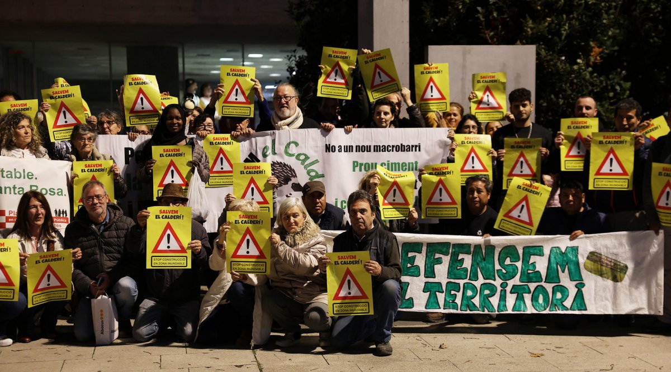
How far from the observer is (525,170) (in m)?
8.24

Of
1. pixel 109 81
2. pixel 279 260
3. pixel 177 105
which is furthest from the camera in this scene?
pixel 109 81

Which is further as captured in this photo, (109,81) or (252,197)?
(109,81)

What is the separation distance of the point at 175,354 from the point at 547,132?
433cm

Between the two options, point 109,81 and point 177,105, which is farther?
point 109,81

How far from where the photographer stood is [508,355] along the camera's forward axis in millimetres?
6906

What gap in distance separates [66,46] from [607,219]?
12900 mm

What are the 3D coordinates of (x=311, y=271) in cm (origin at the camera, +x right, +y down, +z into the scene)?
(-20, 73, 709)

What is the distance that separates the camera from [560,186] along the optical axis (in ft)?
26.7

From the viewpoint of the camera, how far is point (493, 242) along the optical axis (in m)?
7.85

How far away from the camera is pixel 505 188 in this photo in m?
8.28

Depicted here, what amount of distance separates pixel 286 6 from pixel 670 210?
10.2 metres

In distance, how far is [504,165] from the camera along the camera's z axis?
27.1 ft

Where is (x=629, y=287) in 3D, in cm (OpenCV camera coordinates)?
(277, 96, 781)

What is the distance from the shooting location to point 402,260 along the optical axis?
7.89 metres

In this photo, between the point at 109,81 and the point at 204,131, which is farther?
the point at 109,81

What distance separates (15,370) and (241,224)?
2.10 m

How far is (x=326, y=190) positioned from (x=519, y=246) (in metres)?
2.06

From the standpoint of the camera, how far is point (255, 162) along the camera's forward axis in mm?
8477

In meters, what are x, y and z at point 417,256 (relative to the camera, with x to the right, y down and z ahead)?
(0.78, 0.67, 7.91)

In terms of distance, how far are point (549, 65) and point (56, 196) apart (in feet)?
21.4

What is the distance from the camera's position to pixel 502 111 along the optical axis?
8.96 meters

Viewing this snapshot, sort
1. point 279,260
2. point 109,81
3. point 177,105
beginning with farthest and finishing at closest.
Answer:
point 109,81 → point 177,105 → point 279,260
